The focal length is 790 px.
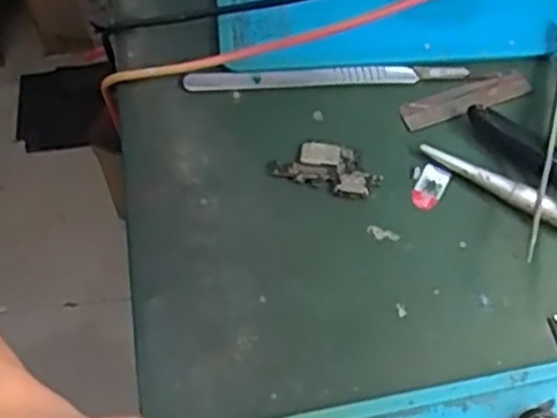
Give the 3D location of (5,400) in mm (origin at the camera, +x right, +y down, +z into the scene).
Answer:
(-85, 60, 247)

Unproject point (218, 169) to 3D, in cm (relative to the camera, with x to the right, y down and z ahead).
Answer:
(-2.3, -1.6, 30.7)

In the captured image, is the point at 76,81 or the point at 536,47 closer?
the point at 536,47

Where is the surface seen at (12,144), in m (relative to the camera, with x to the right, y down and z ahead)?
(-0.406, -0.098, 1.203)

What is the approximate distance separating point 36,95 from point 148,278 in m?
1.04

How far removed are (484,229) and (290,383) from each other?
0.313ft

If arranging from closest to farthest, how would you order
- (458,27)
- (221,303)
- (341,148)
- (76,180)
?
(221,303) < (341,148) < (458,27) < (76,180)

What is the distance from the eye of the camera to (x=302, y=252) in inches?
11.40

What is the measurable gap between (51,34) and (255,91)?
1007 mm

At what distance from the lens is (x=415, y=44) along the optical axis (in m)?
0.34

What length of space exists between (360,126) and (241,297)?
88mm

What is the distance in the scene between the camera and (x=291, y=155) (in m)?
0.31

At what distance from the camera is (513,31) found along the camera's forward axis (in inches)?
13.38

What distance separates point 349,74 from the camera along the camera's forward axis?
0.33 metres

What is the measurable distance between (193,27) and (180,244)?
10.2cm

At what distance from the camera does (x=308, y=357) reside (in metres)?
0.27

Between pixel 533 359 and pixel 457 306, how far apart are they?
0.03 m

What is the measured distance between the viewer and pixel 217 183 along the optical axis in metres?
0.30

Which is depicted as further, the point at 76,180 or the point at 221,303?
the point at 76,180

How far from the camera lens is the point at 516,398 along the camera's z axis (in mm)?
260

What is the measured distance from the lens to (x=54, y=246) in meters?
1.18

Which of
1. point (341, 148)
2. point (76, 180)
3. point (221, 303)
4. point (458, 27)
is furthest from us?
point (76, 180)

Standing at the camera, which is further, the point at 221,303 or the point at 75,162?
the point at 75,162
